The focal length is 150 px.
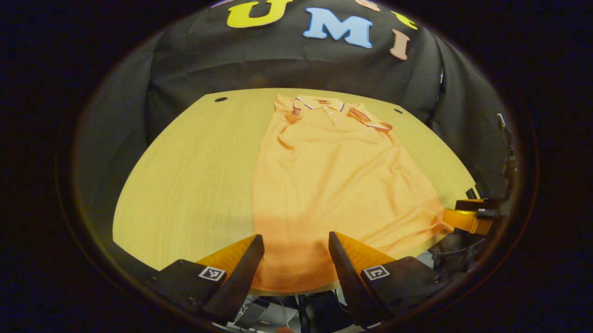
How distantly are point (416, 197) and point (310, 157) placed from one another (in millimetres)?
241

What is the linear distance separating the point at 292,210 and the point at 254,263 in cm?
11.2

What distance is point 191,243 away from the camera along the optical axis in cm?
14.9

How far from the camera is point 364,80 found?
61.8 cm

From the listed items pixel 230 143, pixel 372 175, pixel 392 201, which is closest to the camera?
pixel 392 201

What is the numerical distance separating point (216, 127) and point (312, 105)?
0.32m

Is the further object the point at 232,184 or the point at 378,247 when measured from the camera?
the point at 232,184

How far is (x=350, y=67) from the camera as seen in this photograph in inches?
22.24

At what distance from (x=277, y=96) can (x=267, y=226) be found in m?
0.48

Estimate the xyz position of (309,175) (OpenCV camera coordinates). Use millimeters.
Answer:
(23, 11, 253)

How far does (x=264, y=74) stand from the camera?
1.966 feet

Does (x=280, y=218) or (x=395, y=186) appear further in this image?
(x=395, y=186)

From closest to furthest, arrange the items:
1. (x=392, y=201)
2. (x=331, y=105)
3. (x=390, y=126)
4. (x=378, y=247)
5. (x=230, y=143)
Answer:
(x=378, y=247) → (x=392, y=201) → (x=230, y=143) → (x=390, y=126) → (x=331, y=105)

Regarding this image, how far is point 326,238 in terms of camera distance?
0.18 metres

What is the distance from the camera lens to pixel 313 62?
0.56 metres

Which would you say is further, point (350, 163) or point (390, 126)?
point (390, 126)

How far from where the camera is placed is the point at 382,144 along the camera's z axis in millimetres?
332

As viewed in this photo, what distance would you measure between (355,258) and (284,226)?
117 mm

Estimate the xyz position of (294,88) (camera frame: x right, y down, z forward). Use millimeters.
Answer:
(-8, -493, 670)

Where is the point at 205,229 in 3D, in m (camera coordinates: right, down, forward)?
(-0.133, 0.098, 0.172)

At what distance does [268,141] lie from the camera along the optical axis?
0.31 meters

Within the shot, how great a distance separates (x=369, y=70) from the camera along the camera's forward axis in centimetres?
56.4

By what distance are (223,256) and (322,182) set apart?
0.635 ft
